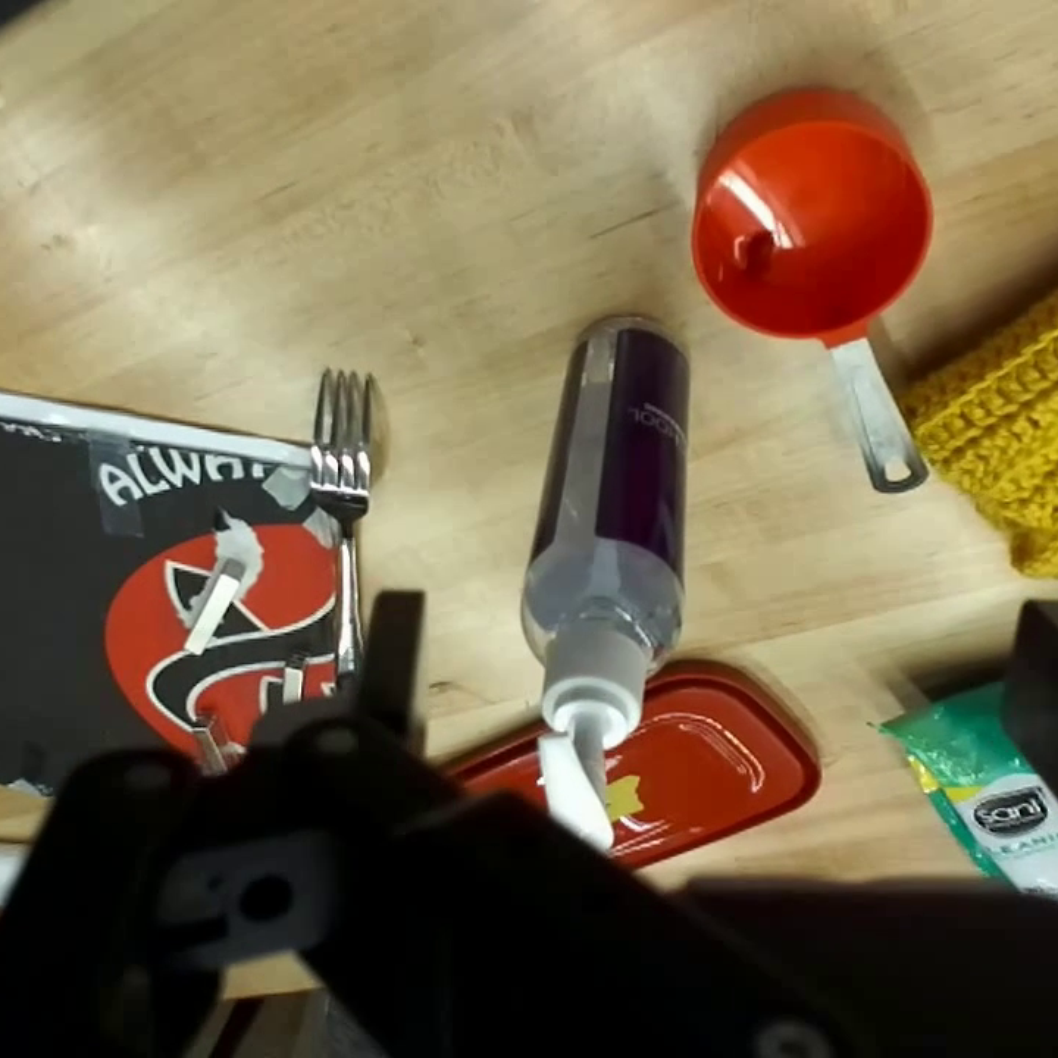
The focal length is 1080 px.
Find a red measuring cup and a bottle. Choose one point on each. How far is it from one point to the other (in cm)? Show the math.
Red measuring cup: at (813, 215), depth ≈ 36.5 cm
Bottle: at (604, 589), depth ≈ 29.3 cm
Difference across the image ≈ 14.5 cm
Depth difference = 36.5 − 29.3 = 7.2 cm
Distance = √(difference across the image² + depth difference²) = √(14.5² + 7.2²) = 16.2 cm
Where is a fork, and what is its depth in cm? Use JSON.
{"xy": [343, 409], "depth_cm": 44.4}
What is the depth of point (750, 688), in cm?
51.6
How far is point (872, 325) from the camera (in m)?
0.39
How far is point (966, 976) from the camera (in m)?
0.09
